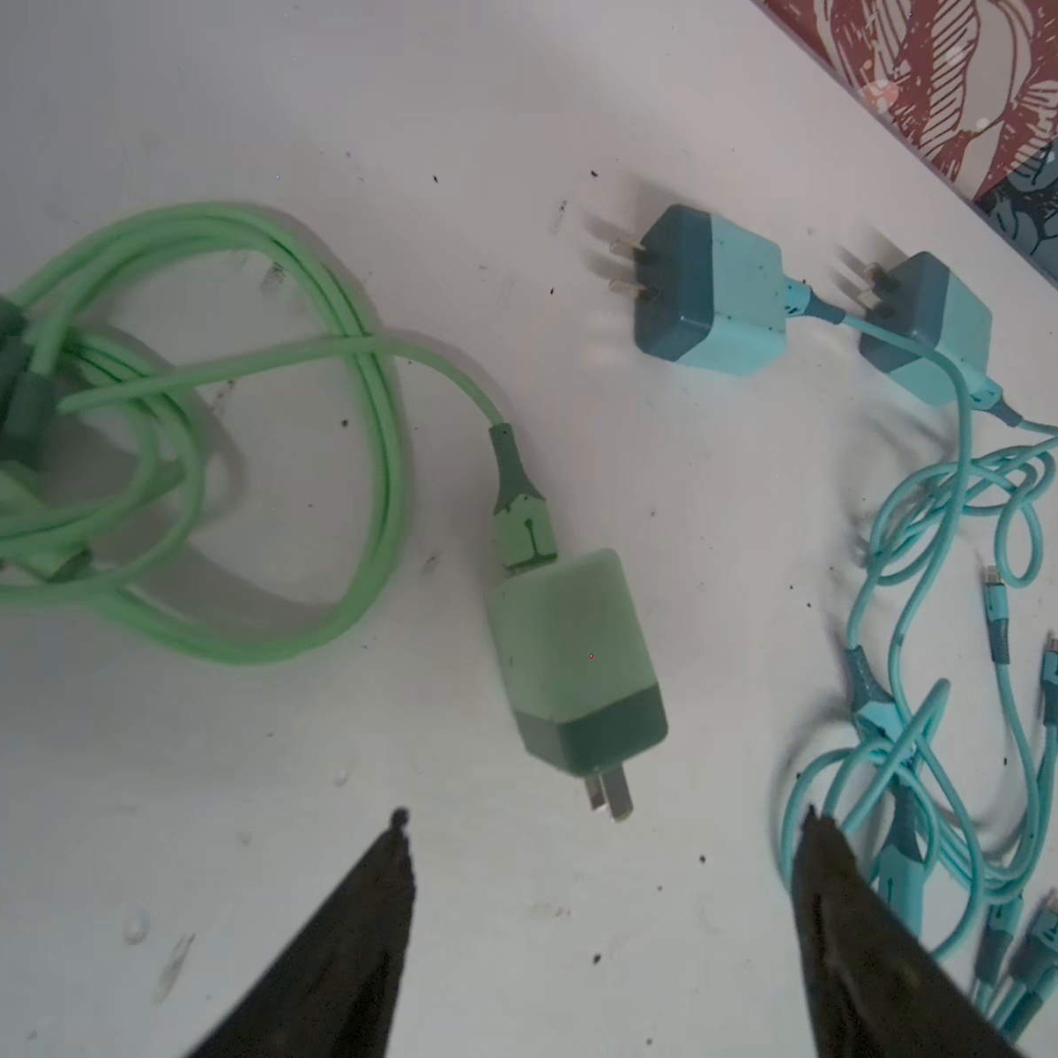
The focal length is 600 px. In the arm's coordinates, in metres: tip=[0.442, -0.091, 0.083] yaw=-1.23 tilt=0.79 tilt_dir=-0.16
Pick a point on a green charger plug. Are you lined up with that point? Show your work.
Green charger plug: pixel (576, 673)
Where the gripper would land if it went straight down: (473, 779)
Error right in the picture ≈ 0.010 m
Error up in the picture ≈ 0.026 m
Picture right, in the arm's axes = (cos(yaw), sin(yaw)) = (cos(-1.23), sin(-1.23)) = (0.334, -0.942)
Picture up, in the arm's axes = (-sin(yaw), cos(yaw)) = (0.942, 0.334)
Move = error right × picture right + error up × picture up = 0.010 × (0.334, -0.942) + 0.026 × (0.942, 0.334) = (0.028, -0.001) m
Goal = tip + move = (0.442, -0.091) + (0.028, -0.001) = (0.470, -0.092) m
Length of the move = √(0.028² + (-0.001)²) = 0.028 m
Lined up (within 0.02 m)? 0.028 ≥ 0.02, so no
